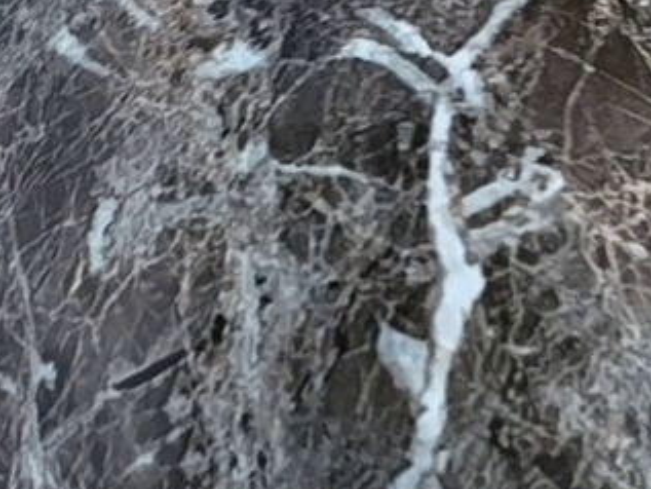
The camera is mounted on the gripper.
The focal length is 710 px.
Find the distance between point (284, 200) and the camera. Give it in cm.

13.9 centimetres

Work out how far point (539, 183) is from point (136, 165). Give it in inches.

3.3 inches

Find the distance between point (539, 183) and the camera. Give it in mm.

131 millimetres

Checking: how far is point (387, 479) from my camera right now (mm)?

119 millimetres

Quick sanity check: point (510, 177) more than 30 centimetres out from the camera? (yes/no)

no

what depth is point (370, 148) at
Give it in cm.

13.9 centimetres

